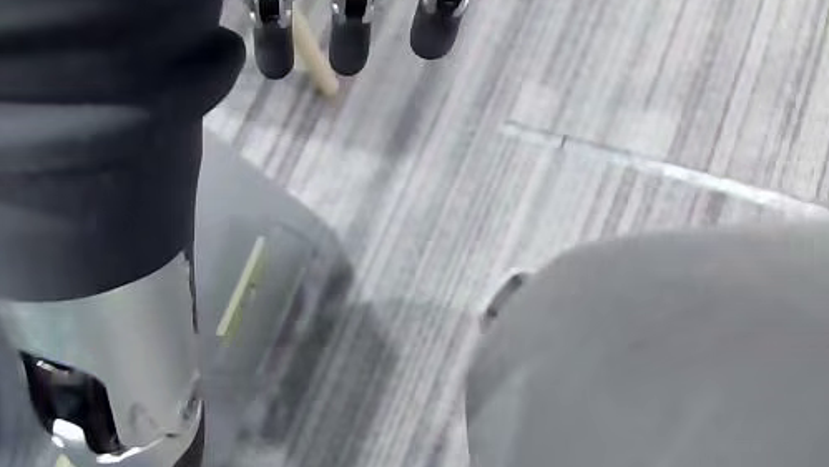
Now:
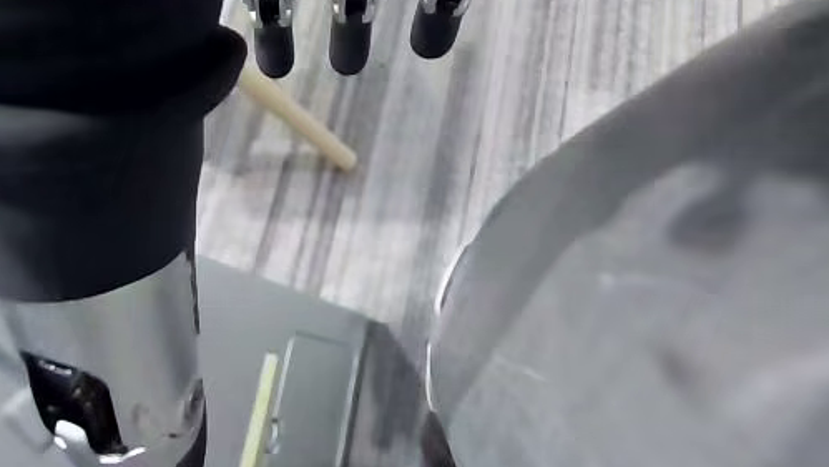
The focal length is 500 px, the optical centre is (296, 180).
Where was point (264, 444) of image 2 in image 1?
[243, 301]
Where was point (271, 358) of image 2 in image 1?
[260, 240]
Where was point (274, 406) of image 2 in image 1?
[254, 276]
